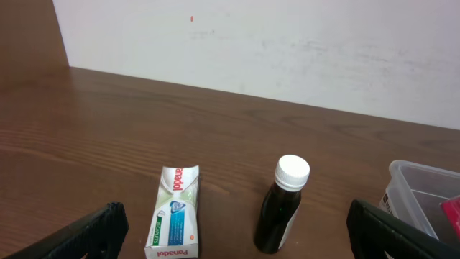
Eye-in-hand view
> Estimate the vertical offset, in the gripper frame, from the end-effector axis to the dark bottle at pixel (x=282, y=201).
Down by 85 mm
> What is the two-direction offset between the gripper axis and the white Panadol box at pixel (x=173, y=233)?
Left by 58 mm and down by 123 mm
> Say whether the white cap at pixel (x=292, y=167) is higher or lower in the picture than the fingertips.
Higher
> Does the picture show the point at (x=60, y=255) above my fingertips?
No
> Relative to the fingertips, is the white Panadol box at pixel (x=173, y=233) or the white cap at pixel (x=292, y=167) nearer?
The white cap
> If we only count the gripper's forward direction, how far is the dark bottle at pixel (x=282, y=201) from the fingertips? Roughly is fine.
98 mm
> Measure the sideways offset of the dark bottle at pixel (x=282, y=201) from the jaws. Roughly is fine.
Right by 48 mm
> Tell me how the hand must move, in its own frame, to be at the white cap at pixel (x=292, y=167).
Right by 56 mm, down by 53 mm and forward by 106 mm
